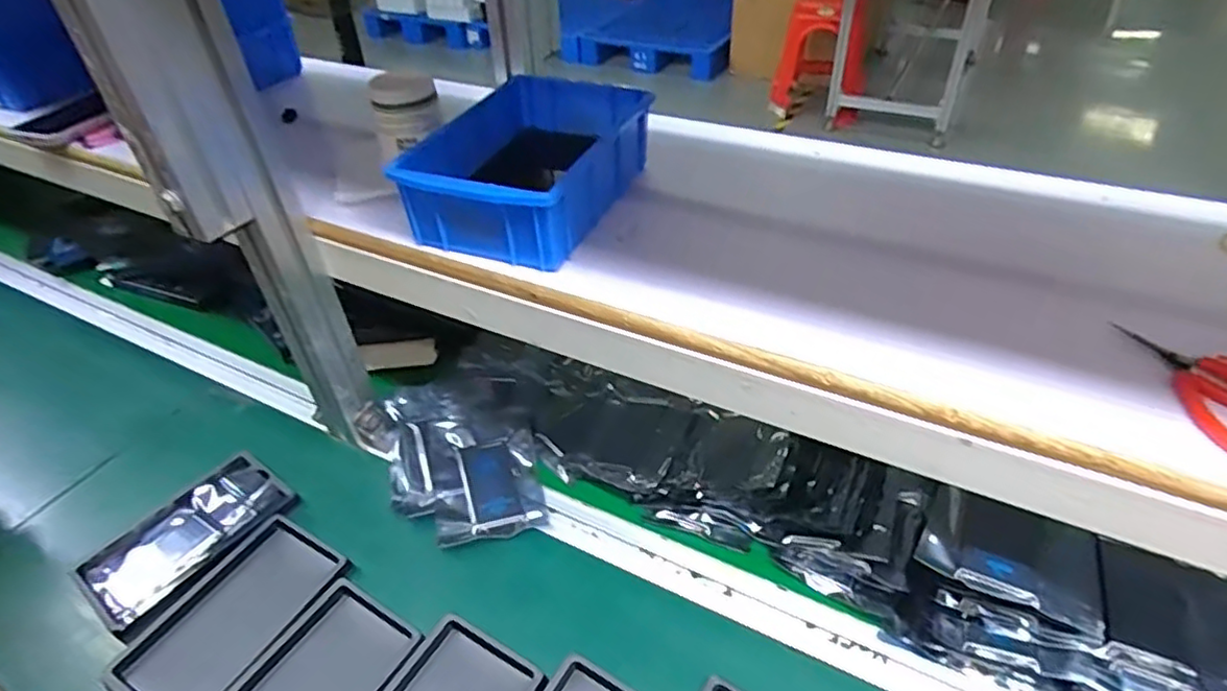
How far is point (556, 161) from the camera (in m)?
0.501
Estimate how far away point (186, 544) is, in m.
0.574
